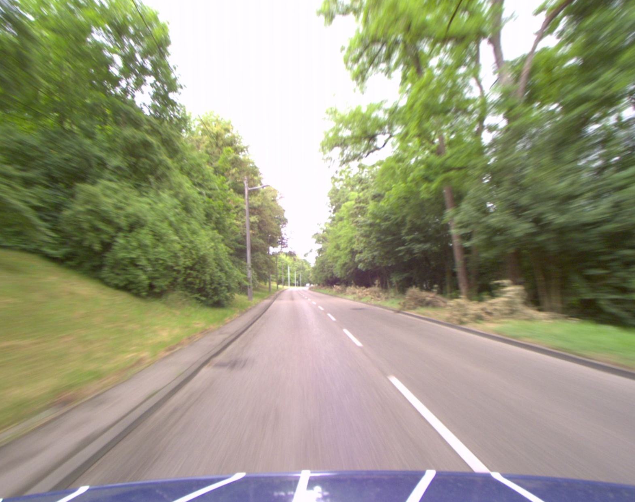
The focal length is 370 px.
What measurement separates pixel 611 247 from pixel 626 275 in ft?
2.86

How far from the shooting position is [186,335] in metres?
10.3

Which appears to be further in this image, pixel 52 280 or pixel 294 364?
pixel 52 280

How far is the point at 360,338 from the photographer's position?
1062cm

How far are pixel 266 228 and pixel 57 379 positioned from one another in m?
41.3

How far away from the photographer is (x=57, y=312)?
8.42 metres

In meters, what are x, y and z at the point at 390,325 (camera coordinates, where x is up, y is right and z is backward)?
(-2.77, 2.66, -13.50)

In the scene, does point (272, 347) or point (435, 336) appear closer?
point (272, 347)

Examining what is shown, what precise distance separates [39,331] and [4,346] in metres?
1.03

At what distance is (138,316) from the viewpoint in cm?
1068

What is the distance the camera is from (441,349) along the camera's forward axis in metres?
8.67

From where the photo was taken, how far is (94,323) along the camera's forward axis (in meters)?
8.51

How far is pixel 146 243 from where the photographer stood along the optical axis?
1325 cm

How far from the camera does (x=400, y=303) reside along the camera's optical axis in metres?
20.3

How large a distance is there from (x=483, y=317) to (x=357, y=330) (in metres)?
3.91

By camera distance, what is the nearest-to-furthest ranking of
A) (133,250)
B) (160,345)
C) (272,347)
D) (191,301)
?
(160,345), (272,347), (133,250), (191,301)

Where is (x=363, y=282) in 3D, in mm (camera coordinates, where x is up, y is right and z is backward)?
(-3987, 5525, -46166)

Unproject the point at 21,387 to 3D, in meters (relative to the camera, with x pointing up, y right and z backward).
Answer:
(-1.86, -4.05, -4.76)

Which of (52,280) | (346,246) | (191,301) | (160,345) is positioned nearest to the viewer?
(160,345)

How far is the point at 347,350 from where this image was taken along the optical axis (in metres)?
8.87

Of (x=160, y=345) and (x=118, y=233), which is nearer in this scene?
(x=160, y=345)

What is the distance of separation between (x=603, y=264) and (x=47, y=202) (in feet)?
62.5

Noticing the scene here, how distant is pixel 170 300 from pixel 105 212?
3.82 m
